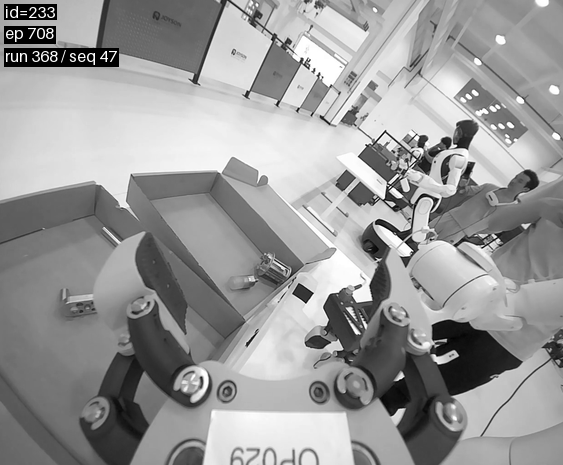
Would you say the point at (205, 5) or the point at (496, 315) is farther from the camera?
point at (205, 5)
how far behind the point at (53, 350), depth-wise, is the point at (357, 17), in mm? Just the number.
5279
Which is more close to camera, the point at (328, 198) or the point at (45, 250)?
point at (45, 250)
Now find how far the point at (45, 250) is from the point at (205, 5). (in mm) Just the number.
3676
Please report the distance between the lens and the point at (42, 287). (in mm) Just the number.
237
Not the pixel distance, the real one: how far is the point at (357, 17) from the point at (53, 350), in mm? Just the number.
8022
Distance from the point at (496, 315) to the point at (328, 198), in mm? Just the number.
2854
